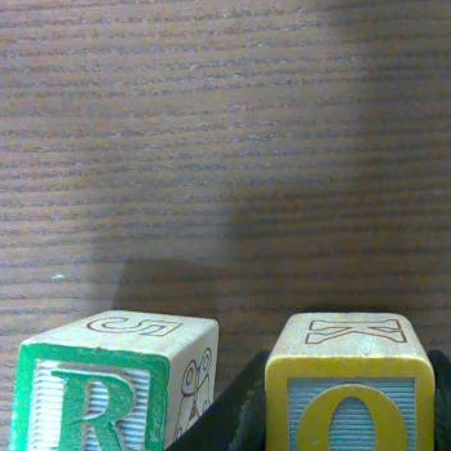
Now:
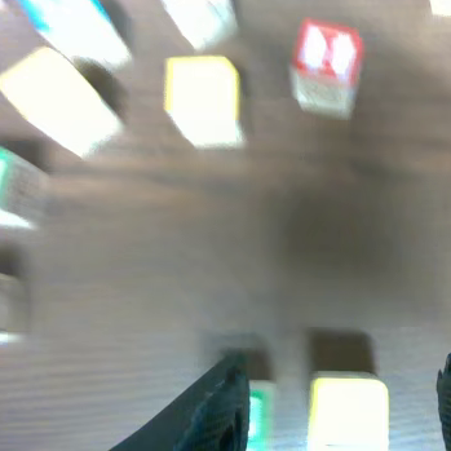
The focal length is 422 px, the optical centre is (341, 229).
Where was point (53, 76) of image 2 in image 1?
out of view
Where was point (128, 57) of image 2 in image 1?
out of view
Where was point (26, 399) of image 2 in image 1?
out of view
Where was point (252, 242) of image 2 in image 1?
[179, 53]
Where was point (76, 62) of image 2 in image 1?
out of view
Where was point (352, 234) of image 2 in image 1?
[379, 44]
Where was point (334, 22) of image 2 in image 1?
out of view
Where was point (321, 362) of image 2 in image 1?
[304, 291]
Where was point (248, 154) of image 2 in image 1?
out of view
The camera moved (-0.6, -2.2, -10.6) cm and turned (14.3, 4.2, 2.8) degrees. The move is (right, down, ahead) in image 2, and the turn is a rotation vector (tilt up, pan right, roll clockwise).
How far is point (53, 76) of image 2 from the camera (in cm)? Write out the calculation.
Same point in image 1: out of view, so can't triangulate
Depth by eye ≈ 20.2 cm
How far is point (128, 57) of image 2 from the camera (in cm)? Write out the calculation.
Same point in image 1: out of view, so can't triangulate
Depth by eye ≈ 24.1 cm
